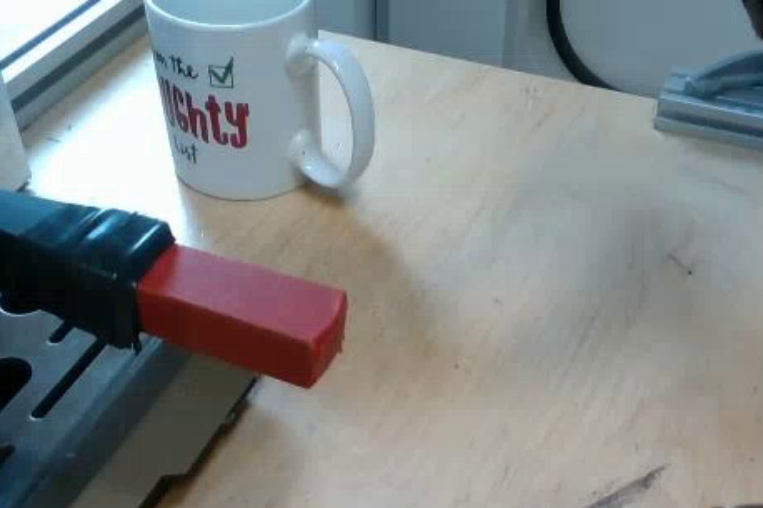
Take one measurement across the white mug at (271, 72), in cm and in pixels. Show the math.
Actual span ≈ 9.8 cm
Edge pixels: (161, 91), (353, 58)
Span in the image = √((353 - 161)² + (91 - 58)²) = 195 px
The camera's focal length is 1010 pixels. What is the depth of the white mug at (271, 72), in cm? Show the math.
Depth = focal length × actual span / span in the image = 1010 × 9.8 / 195 = 50.8 cm
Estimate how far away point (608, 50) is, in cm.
141.5
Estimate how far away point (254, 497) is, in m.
0.385
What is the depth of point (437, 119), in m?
0.586
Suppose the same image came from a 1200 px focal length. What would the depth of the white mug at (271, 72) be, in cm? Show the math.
Depth = focal length × actual span / span in the image = 1200 × 9.8 / 195 = 60.3 cm
